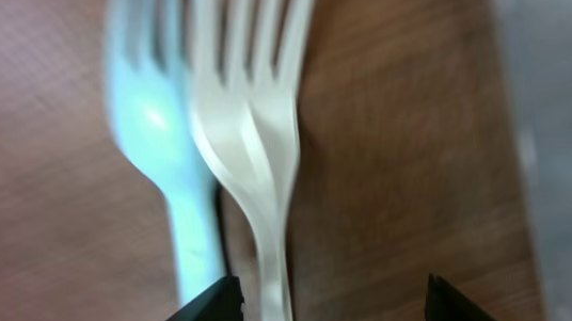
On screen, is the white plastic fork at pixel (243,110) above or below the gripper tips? above
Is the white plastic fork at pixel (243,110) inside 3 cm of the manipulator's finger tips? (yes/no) no
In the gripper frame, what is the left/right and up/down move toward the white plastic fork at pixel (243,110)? left: 2.0 cm, then up: 4.9 cm
